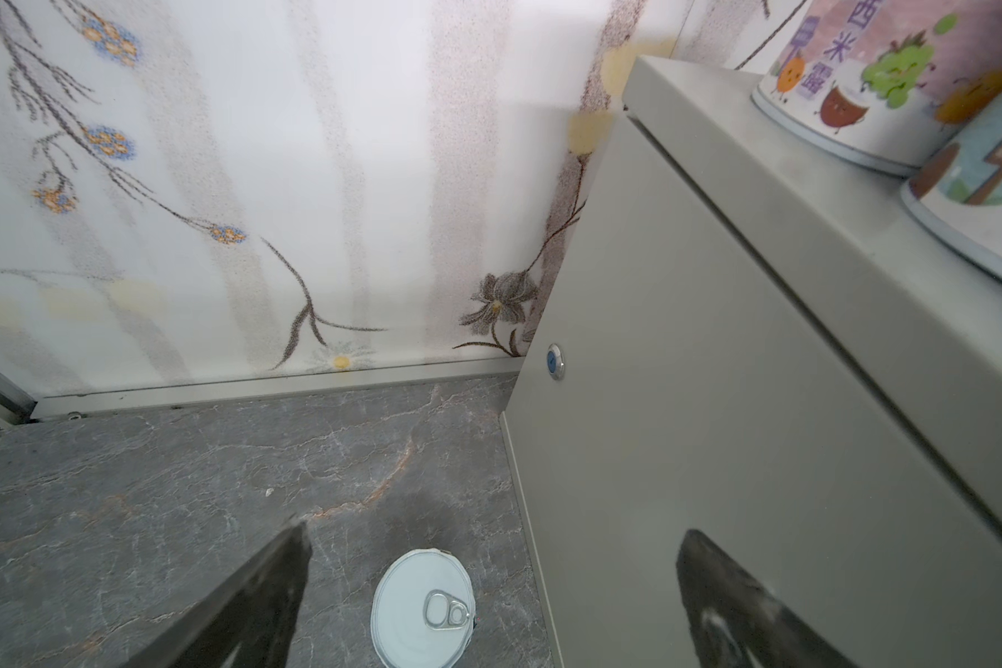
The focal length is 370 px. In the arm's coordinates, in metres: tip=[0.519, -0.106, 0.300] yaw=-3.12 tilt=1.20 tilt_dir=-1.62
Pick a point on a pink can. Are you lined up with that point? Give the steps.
Pink can: pixel (423, 607)
Spot straight below the gripper: (429, 634)
Gap right in the picture ≈ -0.006 m
Gap up in the picture ≈ 0.015 m
Picture right, in the arm's axes = (cos(yaw), sin(yaw)) = (cos(-3.12), sin(-3.12)) = (-1.000, -0.022)
Picture up, in the arm's axes = (-sin(yaw), cos(yaw)) = (0.022, -1.000)
Move = gap right × picture right + gap up × picture up = -0.006 × (-1.000, -0.022) + 0.015 × (0.022, -1.000) = (0.006, -0.015) m
Target = tip + move = (0.519, -0.106) + (0.006, -0.015) = (0.525, -0.121) m
Distance to move = √(0.006² + (-0.015)²) = 0.016 m
Lined up (within 0.02 m)? 0.016 < 0.02, so yes
